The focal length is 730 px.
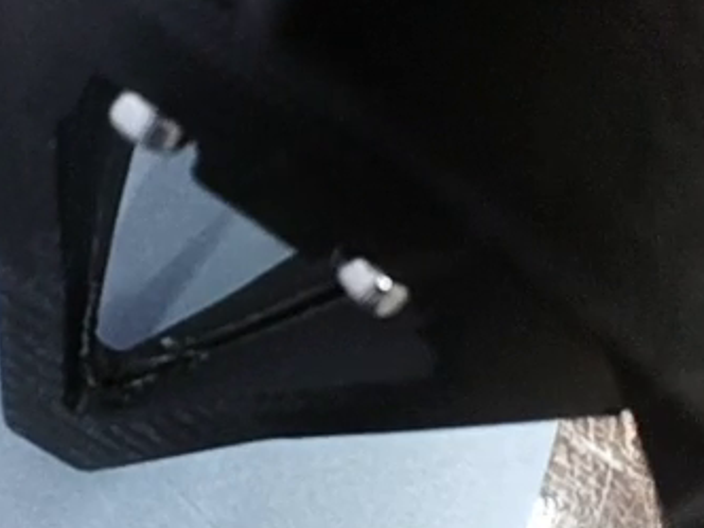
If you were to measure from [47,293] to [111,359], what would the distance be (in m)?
0.024

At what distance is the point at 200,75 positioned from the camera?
4.3cm

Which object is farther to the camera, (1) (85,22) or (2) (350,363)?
(2) (350,363)

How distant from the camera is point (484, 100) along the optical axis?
31 mm

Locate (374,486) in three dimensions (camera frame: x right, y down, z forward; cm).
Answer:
(0.4, 3.5, 11.2)

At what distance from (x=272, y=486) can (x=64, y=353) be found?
0.143ft

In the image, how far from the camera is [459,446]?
0.391 feet

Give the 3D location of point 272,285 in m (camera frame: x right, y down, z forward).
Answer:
(-0.010, 0.003, 0.088)

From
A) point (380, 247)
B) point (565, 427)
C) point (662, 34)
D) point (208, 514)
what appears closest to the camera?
point (662, 34)

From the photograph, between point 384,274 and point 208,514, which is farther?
point 208,514

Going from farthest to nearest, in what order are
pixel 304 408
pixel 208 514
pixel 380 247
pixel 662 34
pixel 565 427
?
pixel 565 427, pixel 208 514, pixel 304 408, pixel 380 247, pixel 662 34

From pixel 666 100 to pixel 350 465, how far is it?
0.303 ft

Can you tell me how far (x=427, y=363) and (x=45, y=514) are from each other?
0.065 meters

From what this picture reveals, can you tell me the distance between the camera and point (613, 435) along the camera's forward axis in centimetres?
13.0

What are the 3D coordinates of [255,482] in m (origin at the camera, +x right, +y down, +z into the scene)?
(-0.014, 0.033, 0.106)

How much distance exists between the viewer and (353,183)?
4.6cm

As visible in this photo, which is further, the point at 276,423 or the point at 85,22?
the point at 276,423

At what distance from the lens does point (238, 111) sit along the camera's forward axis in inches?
1.75

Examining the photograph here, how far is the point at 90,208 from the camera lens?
0.208ft

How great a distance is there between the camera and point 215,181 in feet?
0.165

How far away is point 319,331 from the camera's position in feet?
0.250
